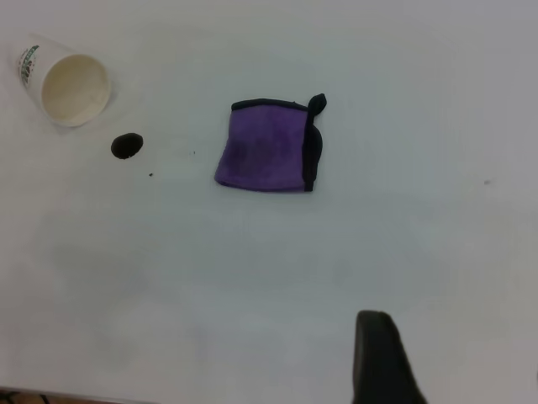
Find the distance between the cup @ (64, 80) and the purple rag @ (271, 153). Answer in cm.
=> ~25.1 cm
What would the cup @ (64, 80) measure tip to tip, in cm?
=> It's 13.4 cm long.
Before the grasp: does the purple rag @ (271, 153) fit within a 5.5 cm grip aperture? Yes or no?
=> no
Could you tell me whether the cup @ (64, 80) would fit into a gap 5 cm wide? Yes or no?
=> no
